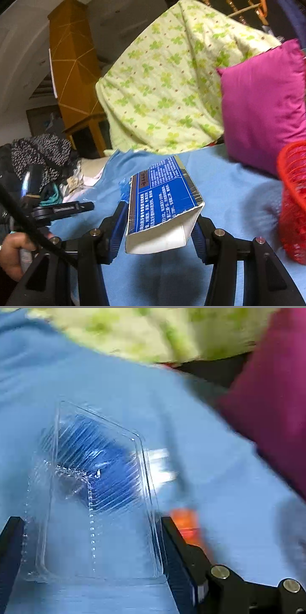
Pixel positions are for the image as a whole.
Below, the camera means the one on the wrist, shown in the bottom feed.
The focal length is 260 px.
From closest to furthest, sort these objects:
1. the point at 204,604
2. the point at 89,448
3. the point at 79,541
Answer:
the point at 204,604, the point at 79,541, the point at 89,448

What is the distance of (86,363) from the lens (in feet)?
1.81

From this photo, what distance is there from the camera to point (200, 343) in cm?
85.1

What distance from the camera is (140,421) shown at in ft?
1.40

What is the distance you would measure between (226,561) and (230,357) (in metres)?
0.71

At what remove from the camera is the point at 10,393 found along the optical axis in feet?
1.19

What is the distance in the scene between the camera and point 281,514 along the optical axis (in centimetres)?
40.7

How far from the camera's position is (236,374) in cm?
82.2

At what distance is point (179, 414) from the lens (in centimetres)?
50.9

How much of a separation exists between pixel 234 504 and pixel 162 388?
13.28 inches

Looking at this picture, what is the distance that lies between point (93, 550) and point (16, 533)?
0.497ft

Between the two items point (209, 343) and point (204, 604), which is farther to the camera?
point (209, 343)

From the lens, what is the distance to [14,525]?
0.10 metres

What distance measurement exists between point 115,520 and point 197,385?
0.57 metres

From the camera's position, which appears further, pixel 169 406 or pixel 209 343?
pixel 209 343

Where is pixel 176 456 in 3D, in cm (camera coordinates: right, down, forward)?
(3.5, -0.7, 38.4)

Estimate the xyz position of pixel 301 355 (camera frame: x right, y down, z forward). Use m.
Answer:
(0.304, -0.195, 0.419)
